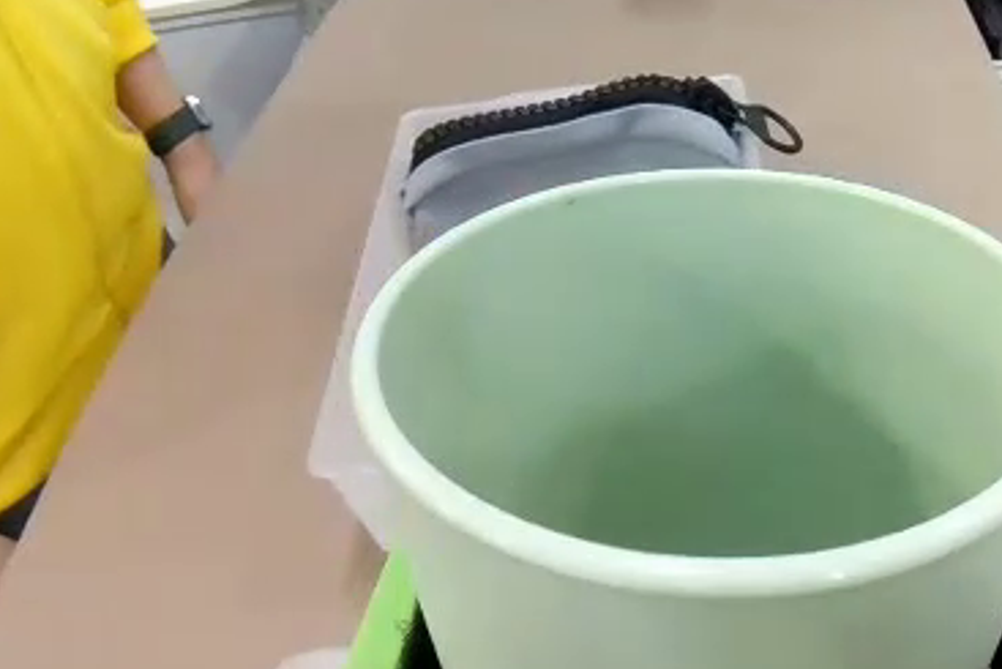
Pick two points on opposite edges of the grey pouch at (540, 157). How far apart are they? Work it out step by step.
True size ≈ 20.3 cm
Edge pixels: (403, 192), (749, 104)
Size in pixels = √((749 − 403)² + (192 − 104)²) = 357 px
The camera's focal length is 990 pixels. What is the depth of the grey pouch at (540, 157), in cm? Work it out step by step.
Distance = focal length × true size ÷ size in pixels = 990 × 20.3 ÷ 357 = 56.3 cm
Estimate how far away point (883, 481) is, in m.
0.138
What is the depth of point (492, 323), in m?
0.128
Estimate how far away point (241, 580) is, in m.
0.441
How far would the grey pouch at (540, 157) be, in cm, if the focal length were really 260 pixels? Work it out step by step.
Distance = focal length × true size ÷ size in pixels = 260 × 20.3 ÷ 357 = 14.8 cm
